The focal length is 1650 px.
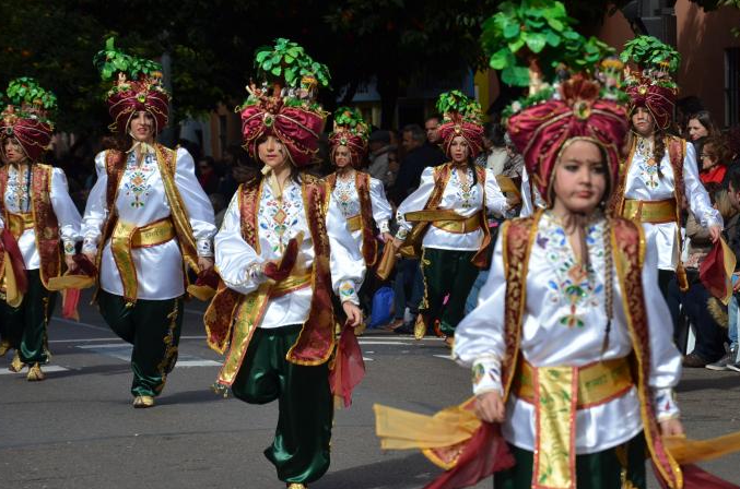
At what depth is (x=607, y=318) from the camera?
5.48m

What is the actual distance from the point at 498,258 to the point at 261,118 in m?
3.19

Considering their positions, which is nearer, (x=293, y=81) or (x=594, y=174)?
(x=594, y=174)

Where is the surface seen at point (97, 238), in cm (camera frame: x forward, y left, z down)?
(1163, 192, -4)

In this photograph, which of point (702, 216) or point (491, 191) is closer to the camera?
point (702, 216)

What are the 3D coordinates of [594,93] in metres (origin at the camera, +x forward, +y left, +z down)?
(5.62, -0.76, -0.52)

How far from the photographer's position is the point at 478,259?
49.5 feet

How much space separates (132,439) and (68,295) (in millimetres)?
2251

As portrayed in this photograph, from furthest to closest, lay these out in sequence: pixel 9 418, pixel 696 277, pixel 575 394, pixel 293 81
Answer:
pixel 696 277, pixel 9 418, pixel 293 81, pixel 575 394

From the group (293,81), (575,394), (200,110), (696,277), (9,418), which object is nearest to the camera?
(575,394)

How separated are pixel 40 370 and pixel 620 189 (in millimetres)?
5065

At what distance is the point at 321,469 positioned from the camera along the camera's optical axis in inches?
322

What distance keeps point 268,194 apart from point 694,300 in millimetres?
6115

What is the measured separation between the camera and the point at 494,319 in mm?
5544

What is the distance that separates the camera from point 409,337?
1713cm

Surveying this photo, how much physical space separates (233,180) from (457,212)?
7.68 metres

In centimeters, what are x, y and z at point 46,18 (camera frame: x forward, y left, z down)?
(3342, 656, -460)

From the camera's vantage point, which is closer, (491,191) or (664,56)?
(664,56)

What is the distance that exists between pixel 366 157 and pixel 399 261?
122cm

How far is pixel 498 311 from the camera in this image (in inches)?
218

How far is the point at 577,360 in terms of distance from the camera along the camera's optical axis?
5.49m

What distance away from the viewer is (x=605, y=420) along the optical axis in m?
5.48

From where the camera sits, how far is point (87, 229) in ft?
38.4
